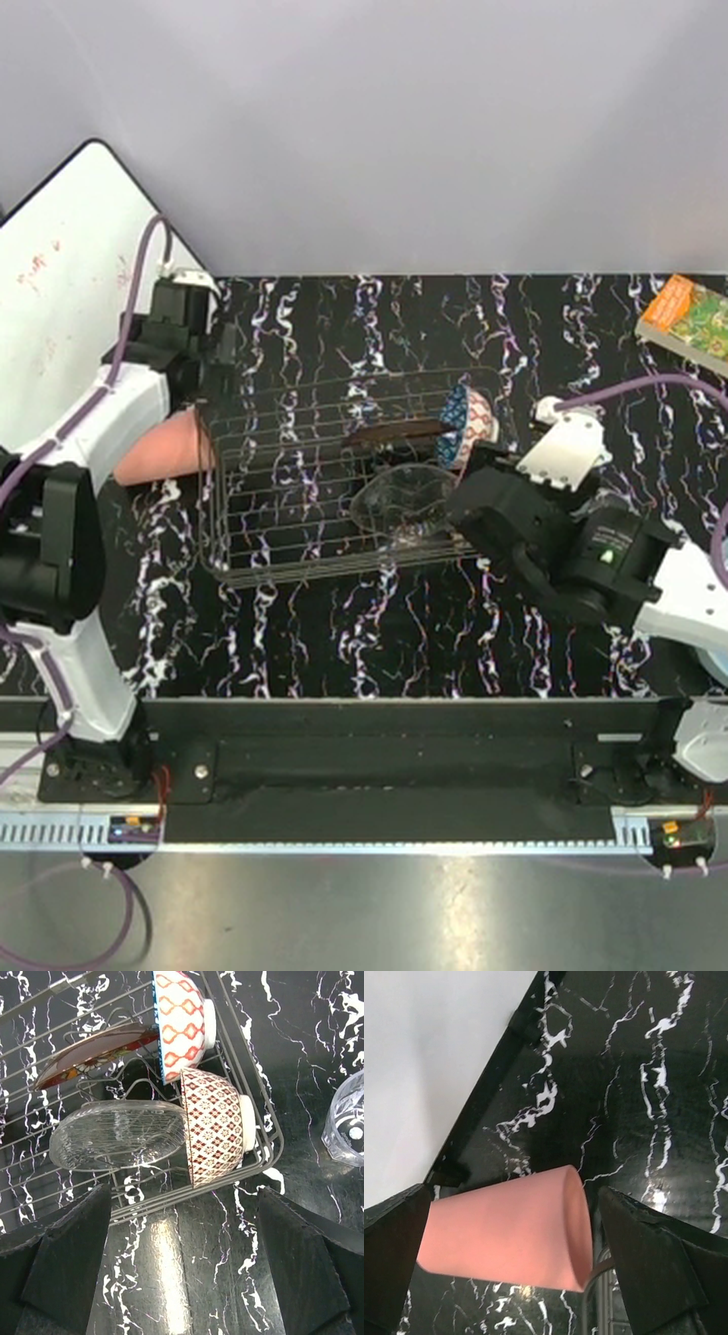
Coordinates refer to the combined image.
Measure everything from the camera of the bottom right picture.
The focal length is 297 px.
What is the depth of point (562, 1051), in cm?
24.8
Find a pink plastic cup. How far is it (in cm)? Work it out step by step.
Position in the image: (510, 1233)
Endpoints: (502, 1282), (515, 1179)
Span in the image = √((515 - 502)² + (1282 - 1179)²) = 104 px
Physical span ≈ 7.5 cm
Depth = focal length · physical span / span in the image = 297 · 7.5 / 104 = 21.4 cm
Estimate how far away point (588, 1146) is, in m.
0.25
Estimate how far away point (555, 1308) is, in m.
0.27
